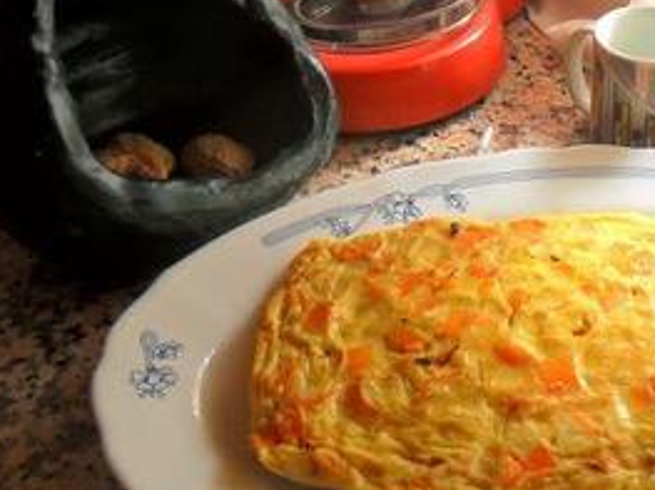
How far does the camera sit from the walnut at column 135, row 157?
The camera is 0.85 metres from the walnut at column 135, row 157.
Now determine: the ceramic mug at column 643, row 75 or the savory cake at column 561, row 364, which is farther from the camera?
It's the ceramic mug.
